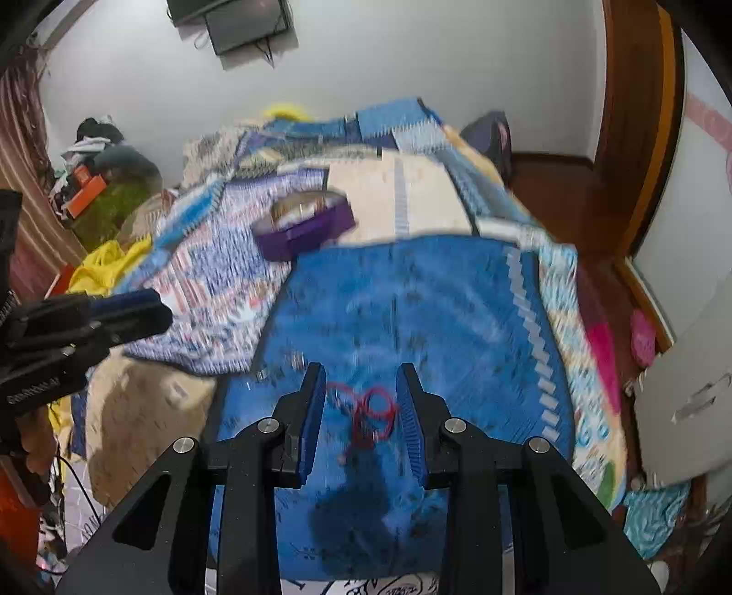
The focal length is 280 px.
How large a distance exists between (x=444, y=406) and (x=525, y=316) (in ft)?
0.370

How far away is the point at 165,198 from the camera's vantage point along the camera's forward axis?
930 millimetres

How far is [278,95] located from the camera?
3.802ft

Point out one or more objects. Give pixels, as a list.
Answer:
- red string bracelet (371, 410)

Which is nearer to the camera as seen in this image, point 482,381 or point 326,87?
point 482,381

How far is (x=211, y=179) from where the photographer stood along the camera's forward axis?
1.825ft

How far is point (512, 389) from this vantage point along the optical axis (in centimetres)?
13.7

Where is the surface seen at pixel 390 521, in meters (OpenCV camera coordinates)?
(0.018, 0.113, 0.114)

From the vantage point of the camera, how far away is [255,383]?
0.554 feet

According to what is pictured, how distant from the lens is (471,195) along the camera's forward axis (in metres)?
0.280

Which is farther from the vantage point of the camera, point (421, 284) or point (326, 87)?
point (326, 87)

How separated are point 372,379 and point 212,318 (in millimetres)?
154

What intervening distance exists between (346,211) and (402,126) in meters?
0.556

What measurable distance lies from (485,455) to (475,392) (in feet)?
0.272

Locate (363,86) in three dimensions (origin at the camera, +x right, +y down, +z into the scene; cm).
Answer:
(3.7, -112.3, 115.4)

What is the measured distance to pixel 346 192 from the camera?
1.112ft

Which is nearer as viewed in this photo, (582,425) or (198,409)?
(582,425)

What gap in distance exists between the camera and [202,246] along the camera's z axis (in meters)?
0.311
